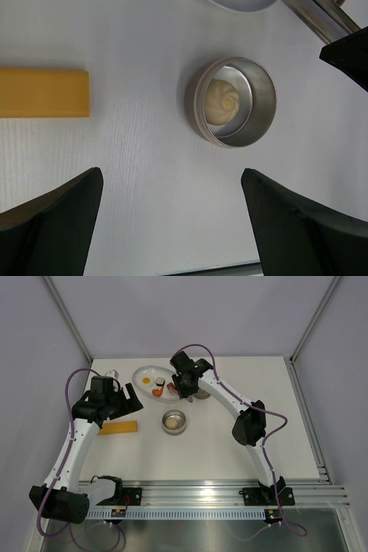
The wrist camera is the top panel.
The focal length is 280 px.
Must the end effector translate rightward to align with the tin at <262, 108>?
yep
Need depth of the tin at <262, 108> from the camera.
0.384 m
